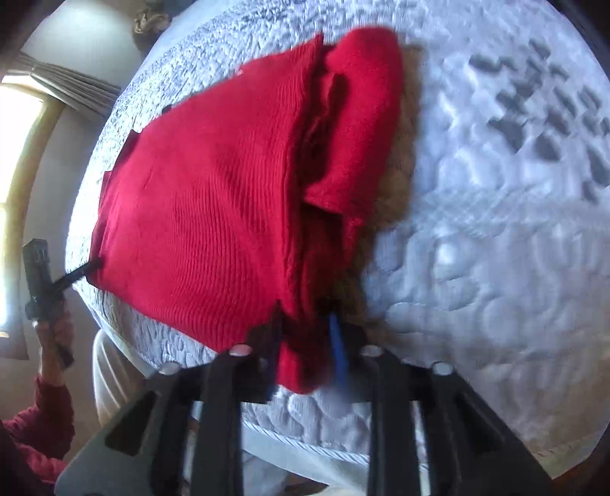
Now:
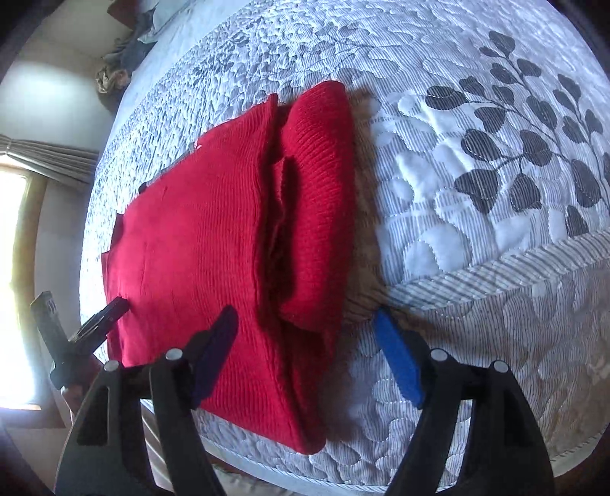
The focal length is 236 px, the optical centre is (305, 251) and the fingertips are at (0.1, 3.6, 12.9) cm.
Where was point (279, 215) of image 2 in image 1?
[322, 112]
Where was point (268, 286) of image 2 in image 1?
[299, 170]
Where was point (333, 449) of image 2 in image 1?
[322, 394]
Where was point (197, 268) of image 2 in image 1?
[213, 167]
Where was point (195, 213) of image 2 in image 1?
[222, 123]
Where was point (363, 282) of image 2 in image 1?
[395, 187]
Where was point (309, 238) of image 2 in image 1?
[350, 131]
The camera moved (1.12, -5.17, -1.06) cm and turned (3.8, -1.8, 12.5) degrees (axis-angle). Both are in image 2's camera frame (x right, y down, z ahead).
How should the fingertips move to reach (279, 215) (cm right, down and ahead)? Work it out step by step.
Same point in image 1: (322, 112)
Lens distortion: too large to triangulate
Estimated depth ≈ 13.0 cm
Right of the camera = (x − centre x) × depth / focal length = (279 − 305) × 13.0 / 236 = -1.4 cm
Down from the camera = (y − centre y) × depth / focal length = (215 − 251) × 13.0 / 236 = -2.0 cm
Offset = (right, down, depth) − fingertips = (-1.4, -2.0, 13.0) − (0.1, 3.6, 12.9) = (-1.5, -5.6, 0.1) cm
Would the fingertips close on that exact spot? no
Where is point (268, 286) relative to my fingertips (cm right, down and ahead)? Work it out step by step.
Same point in image 1: (299, 170)
Lens distortion: small
Corrected for the turn = (299, 170) rotated by (-3.8, 1.8, -12.5) degrees = (291, 189)
Shift in y = 189 − 286 = -97 px
Pixels from centre = 189 − 251 = -62 px
Depth = (focal length × move down − pixels from centre × move ahead) / shift = (236 × (-5.17) − (-62) × (-1.06)) / (-97) = (-1220.12 − 65.72) / (-97) = -1285.84 / (-97) = 13.3 cm
Right of the camera = (x − centre x) × depth / focal length = (268 − 305) × 13.3 / 236 = -2.1 cm
Down from the camera = (y − centre y) × depth / focal length = (286 − 251) × 13.3 / 236 = 2.0 cm
Offset = (right, down, depth) − fingertips = (-2.1, 2.0, 13.3) − (0.1, 3.6, 12.9) = (-2.2, -1.6, 0.4) cm
Would the fingertips close on that exact spot? maybe
